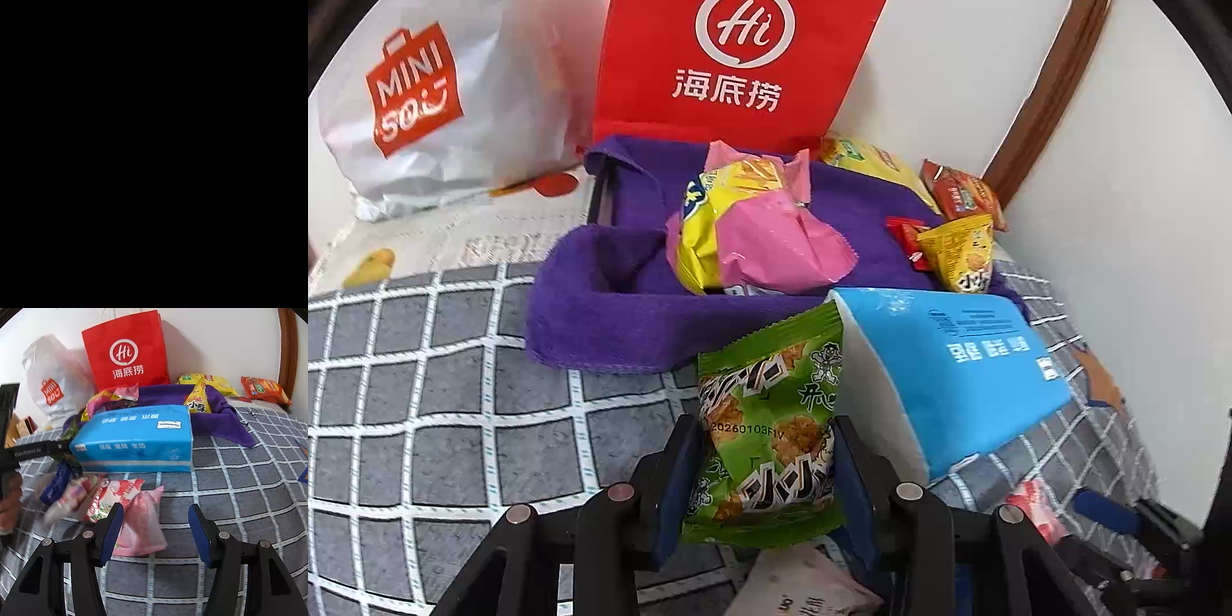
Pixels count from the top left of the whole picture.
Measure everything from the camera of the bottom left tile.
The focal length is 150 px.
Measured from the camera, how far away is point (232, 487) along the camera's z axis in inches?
6.00

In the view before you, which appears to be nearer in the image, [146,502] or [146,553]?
[146,553]

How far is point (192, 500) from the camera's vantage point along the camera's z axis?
15.0cm

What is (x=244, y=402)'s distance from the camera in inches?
13.25

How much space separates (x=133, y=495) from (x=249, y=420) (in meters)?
0.270

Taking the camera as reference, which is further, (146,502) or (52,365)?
(52,365)

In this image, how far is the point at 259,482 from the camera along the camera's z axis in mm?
148

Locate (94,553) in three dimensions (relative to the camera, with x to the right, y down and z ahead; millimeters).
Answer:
(-31, 47, 60)

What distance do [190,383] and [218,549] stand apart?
41.4 centimetres

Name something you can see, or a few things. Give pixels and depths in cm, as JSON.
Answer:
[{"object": "checked bed cover", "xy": [247, 497], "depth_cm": 13.8}, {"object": "dark blue packet", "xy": [58, 483], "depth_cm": 15.2}, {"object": "red-and-white fruit packet", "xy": [115, 493], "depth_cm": 13.5}, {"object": "pink packet", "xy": [145, 521], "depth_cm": 11.6}]

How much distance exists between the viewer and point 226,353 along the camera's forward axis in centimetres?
35.4

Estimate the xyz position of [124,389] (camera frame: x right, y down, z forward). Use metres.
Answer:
(-0.070, -0.171, 0.310)

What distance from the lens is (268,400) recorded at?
0.344 metres

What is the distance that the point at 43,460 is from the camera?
25.1 cm

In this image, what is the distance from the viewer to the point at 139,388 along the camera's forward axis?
1.260ft

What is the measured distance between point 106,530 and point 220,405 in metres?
0.256

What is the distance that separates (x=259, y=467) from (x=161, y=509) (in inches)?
5.71

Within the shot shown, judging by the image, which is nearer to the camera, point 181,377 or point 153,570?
point 153,570
